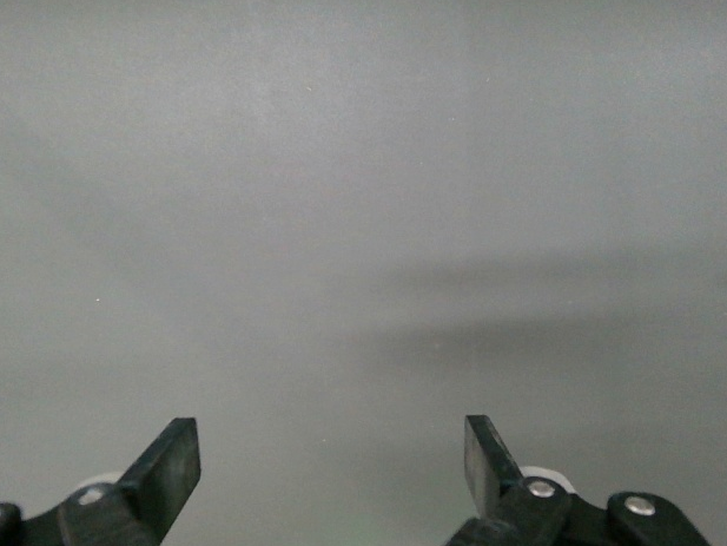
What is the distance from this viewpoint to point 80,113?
0.482 metres

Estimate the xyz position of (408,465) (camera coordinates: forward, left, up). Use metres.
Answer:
(0.571, -0.056, -0.241)

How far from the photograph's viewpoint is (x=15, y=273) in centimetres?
52.6

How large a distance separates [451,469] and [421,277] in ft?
0.828

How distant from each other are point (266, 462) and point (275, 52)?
480 millimetres

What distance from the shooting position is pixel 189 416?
1.848 ft

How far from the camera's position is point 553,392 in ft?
1.776

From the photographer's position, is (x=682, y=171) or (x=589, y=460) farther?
(x=589, y=460)

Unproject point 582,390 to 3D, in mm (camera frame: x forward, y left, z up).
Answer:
(540, -260, -140)

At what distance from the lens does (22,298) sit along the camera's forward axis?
1.749ft

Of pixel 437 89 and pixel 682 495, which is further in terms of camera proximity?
pixel 682 495

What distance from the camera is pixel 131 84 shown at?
0.474m

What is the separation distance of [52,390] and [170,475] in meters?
0.551

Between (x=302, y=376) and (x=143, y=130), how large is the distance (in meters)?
0.326

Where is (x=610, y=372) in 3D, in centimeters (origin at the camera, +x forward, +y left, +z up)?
(53.3, -29.1, -11.6)

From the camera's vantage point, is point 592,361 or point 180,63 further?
point 592,361

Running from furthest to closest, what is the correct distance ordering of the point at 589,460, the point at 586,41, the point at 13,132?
the point at 589,460
the point at 13,132
the point at 586,41

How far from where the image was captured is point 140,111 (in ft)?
1.574

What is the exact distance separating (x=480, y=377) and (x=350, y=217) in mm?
242

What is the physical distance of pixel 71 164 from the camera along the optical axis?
495 mm

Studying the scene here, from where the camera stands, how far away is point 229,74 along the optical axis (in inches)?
18.44

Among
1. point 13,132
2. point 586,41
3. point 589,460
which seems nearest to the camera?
point 586,41

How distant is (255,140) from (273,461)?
39.0cm
